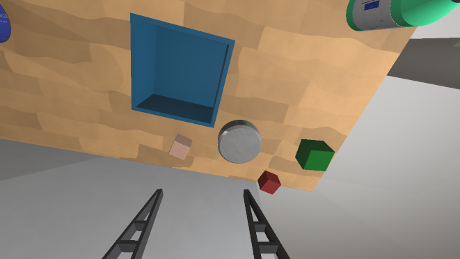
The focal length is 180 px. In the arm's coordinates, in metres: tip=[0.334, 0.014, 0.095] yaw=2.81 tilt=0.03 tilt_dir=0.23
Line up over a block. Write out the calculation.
Block: at (180, 147)
Going straight down, the gripper lands at: (212, 120)
Error right in the picture ≈ -0.063 m
Error up in the picture ≈ -0.076 m
Picture right, in the arm's axes = (cos(yaw), sin(yaw)) = (cos(2.81), sin(2.81)) = (-0.946, 0.326)
Picture up, in the arm's axes = (-sin(yaw), cos(yaw)) = (-0.326, -0.946)
Move = error right · picture right + error up · picture up = -0.063 · (-0.946, 0.326) + (-0.076) · (-0.326, -0.946) = (0.084, 0.051) m
New position = tip + move = (0.334, 0.014) + (0.084, 0.051) = (0.418, 0.065) m
Length of the move = √(0.084² + 0.051²) = 0.098 m
Already lined up (within 0.02 m)? 0.098 ≥ 0.02, so no
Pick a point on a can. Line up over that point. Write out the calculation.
Can: at (239, 141)
Going straight down, the gripper lands at: (212, 120)
Error right in the picture ≈ 0.050 m
Error up in the picture ≈ -0.060 m
Picture right, in the arm's axes = (cos(yaw), sin(yaw)) = (cos(2.81), sin(2.81)) = (-0.946, 0.326)
Picture up, in the arm's axes = (-sin(yaw), cos(yaw)) = (-0.326, -0.946)
Move = error right · picture right + error up · picture up = 0.050 · (-0.946, 0.326) + (-0.060) · (-0.326, -0.946) = (-0.028, 0.073) m
New position = tip + move = (0.334, 0.014) + (-0.028, 0.073) = (0.306, 0.087) m
Length of the move = √((-0.028)² + 0.073²) = 0.078 m
Already lined up (within 0.02 m)? 0.078 ≥ 0.02, so no
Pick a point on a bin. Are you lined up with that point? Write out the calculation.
Bin: at (177, 70)
Going straight down, the gripper lands at: (212, 120)
Error right in the picture ≈ -0.061 m
Error up in the picture ≈ 0.058 m
Picture right, in the arm's axes = (cos(yaw), sin(yaw)) = (cos(2.81), sin(2.81)) = (-0.946, 0.326)
Picture up, in the arm's axes = (-sin(yaw), cos(yaw)) = (-0.326, -0.946)
Move = error right · picture right + error up · picture up = -0.061 · (-0.946, 0.326) + 0.058 · (-0.326, -0.946) = (0.039, -0.075) m
New position = tip + move = (0.334, 0.014) + (0.039, -0.075) = (0.373, -0.061) m
Length of the move = √(0.039² + (-0.075)²) = 0.085 m
Lined up (within 0.02 m)? 0.085 ≥ 0.02, so no
